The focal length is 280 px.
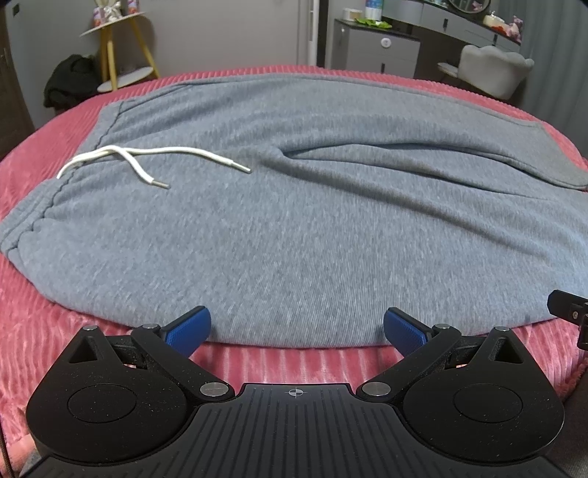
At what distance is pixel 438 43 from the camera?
1201mm

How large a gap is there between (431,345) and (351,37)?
161.8 centimetres

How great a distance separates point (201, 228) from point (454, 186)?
252mm

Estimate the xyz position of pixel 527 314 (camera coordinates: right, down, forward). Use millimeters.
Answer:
(193, 58, 164)

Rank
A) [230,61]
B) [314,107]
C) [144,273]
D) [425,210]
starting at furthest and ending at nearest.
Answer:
[230,61]
[314,107]
[425,210]
[144,273]

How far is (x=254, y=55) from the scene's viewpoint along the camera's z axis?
63.15 inches

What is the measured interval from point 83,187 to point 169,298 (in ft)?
0.604

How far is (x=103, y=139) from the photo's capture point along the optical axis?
292 millimetres

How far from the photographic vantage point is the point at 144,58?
1.429 metres

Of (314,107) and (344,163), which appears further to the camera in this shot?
(314,107)

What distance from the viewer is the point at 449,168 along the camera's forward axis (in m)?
0.279

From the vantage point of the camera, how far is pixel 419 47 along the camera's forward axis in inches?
46.63

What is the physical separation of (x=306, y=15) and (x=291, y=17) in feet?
0.347

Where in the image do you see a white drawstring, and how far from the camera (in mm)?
(137,166), 241 mm

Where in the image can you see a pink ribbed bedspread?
(33,323)

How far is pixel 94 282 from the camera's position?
0.171 metres

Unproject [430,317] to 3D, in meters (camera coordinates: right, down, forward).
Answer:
(0.092, 0.049, 0.168)

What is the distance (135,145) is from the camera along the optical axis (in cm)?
26.8

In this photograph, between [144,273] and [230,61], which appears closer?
[144,273]
